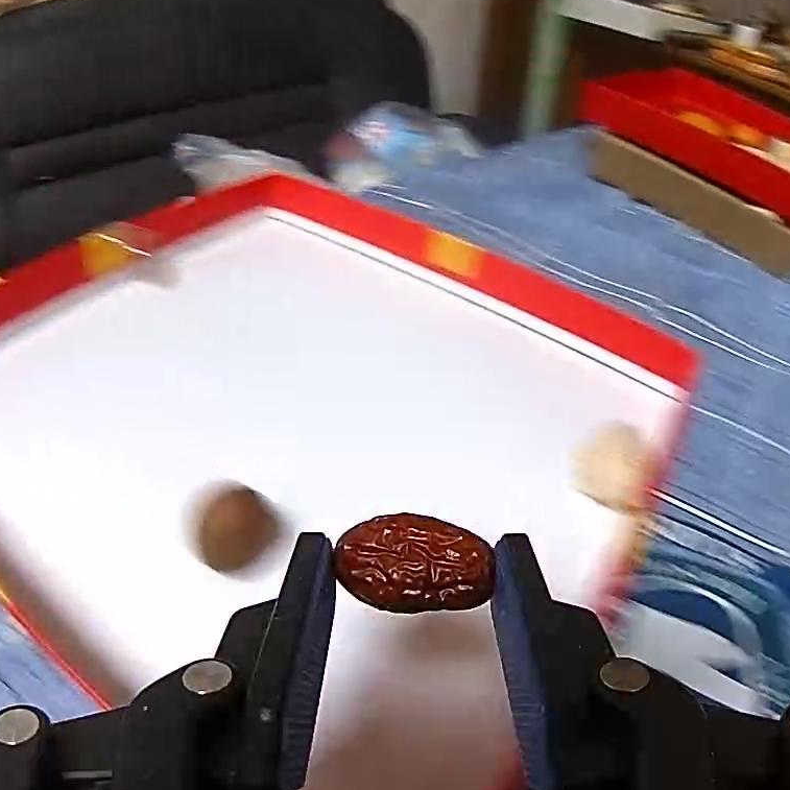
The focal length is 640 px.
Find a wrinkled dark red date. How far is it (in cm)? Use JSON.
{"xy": [414, 559], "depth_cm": 11.8}
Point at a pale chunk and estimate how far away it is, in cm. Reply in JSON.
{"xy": [611, 465], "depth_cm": 22.5}
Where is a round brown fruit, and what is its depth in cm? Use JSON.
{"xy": [235, 528], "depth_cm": 17.7}
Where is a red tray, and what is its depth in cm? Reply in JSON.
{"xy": [292, 369], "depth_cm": 26.6}
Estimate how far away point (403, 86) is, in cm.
123.8
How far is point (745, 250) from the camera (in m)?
0.43
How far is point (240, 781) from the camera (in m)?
0.06
